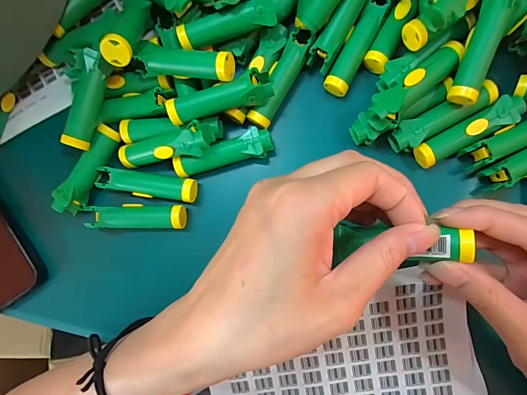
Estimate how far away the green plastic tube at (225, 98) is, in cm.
24.9
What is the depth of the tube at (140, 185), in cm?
27.0
